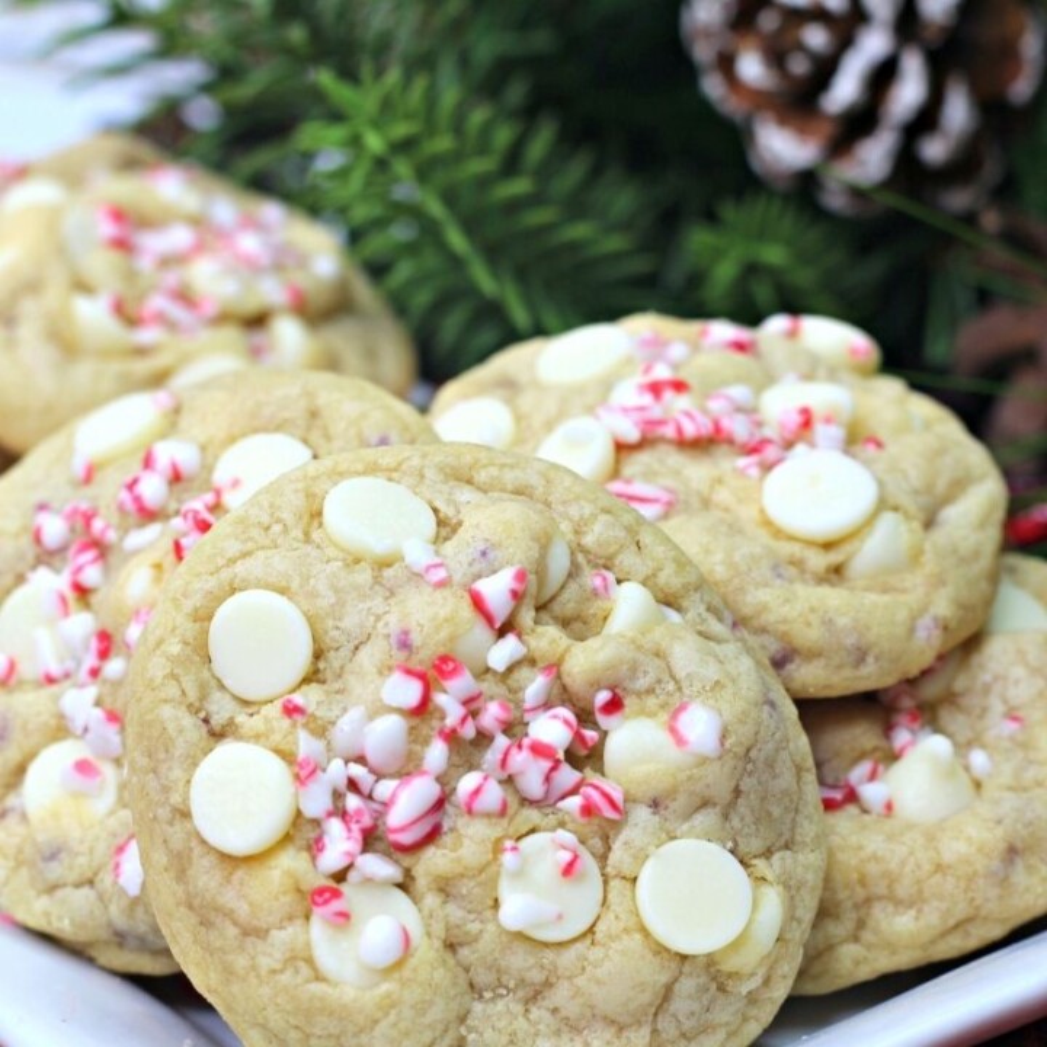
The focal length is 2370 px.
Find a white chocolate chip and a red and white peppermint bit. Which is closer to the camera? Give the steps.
White chocolate chip: at (825, 341), depth: about 26.0 cm
Red and white peppermint bit: at (415, 812), depth: about 20.5 cm
Comparison: 20.5 < 26.0
Answer: red and white peppermint bit
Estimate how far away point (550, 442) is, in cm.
23.6
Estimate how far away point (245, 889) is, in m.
0.20
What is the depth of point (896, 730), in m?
0.23
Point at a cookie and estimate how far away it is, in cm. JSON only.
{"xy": [768, 477], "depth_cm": 23.5}
